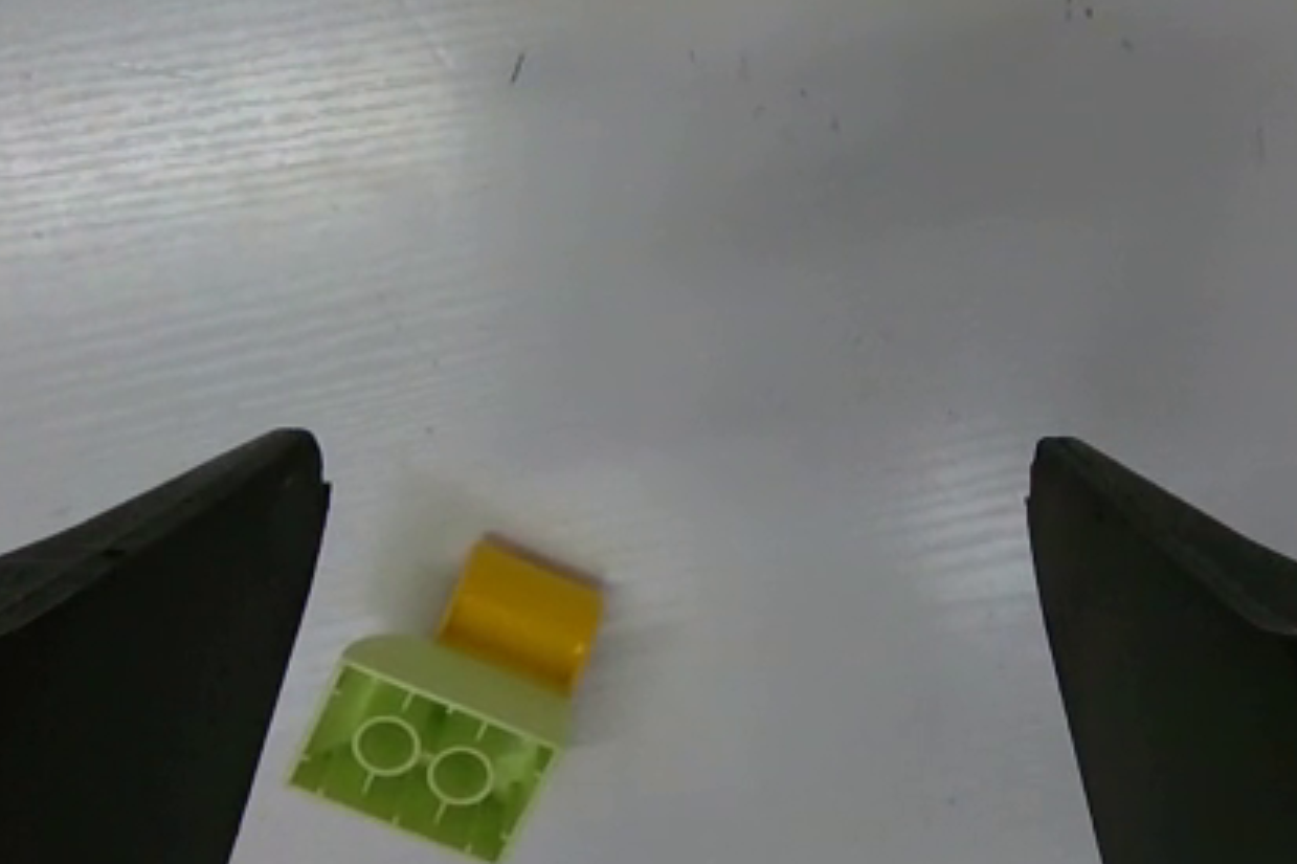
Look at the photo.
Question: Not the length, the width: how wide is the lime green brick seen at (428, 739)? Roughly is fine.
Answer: around 5 cm

